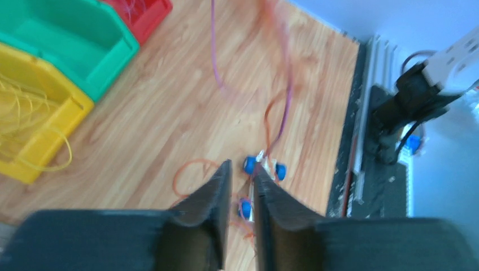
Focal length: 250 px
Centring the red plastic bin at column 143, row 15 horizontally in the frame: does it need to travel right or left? right
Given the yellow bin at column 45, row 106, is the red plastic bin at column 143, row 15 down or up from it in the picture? up
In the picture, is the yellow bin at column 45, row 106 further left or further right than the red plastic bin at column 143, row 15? left
